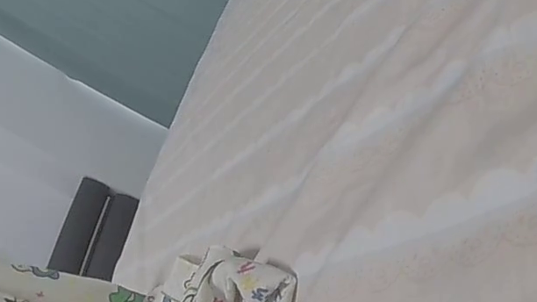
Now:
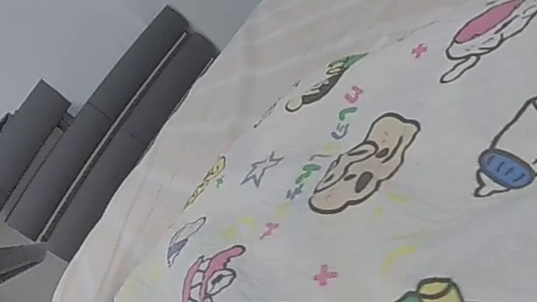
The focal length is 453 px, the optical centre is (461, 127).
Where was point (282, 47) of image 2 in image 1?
[156, 238]
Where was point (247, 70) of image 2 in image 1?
[140, 259]
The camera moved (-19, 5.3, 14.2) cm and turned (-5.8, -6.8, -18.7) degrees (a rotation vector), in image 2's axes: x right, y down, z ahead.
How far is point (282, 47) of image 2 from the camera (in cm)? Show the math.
Match in image 1: (156, 238)
Lens distortion: too large to triangulate
Estimated depth ≈ 49.7 cm
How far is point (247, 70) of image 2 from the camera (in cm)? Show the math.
Match in image 1: (140, 259)
Lens distortion: too large to triangulate
Estimated depth ≈ 53.3 cm
